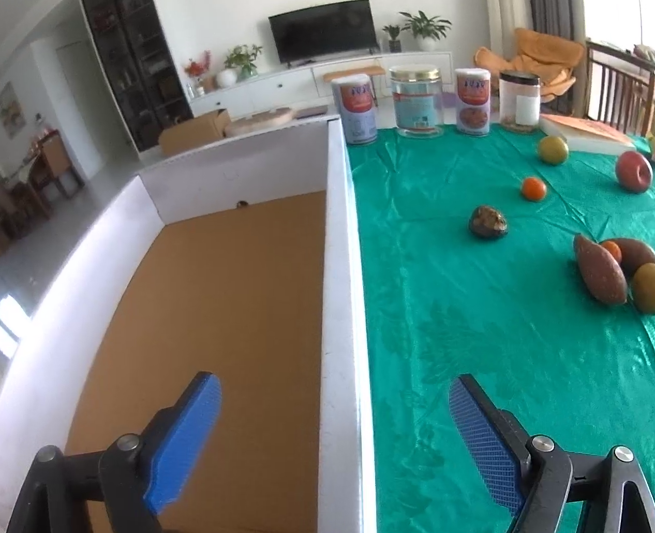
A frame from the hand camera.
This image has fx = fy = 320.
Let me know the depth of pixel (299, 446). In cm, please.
Its depth is about 18.5 centimeters.
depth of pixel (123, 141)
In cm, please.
It's roughly 364.4 centimeters from the lens.
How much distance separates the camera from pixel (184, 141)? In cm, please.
Somewhere near 248.5 centimeters.
